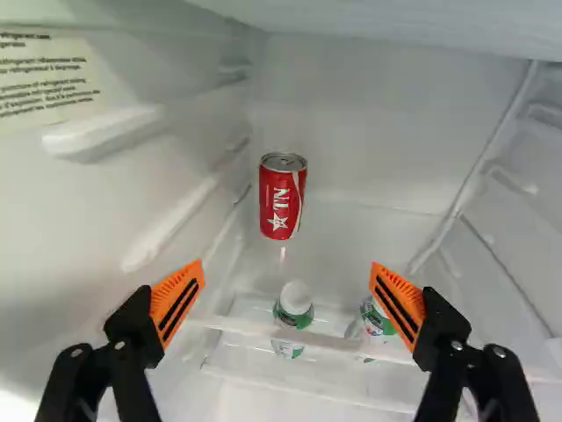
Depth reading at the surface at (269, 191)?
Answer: Around 9.5 inches
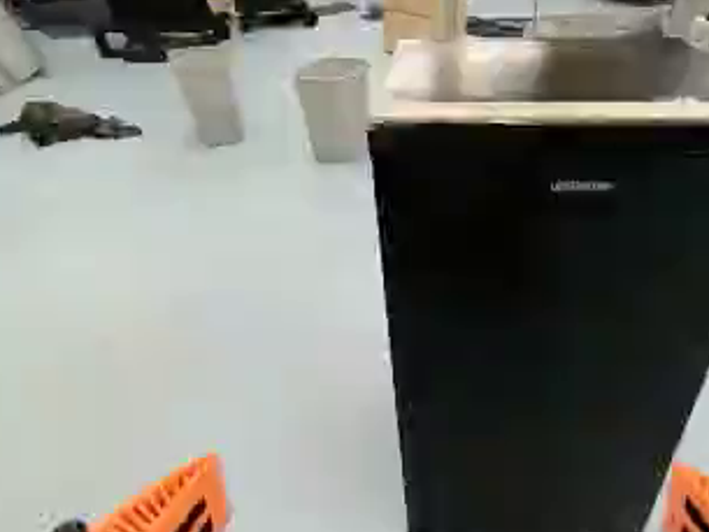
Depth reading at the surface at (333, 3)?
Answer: Around 237.2 inches
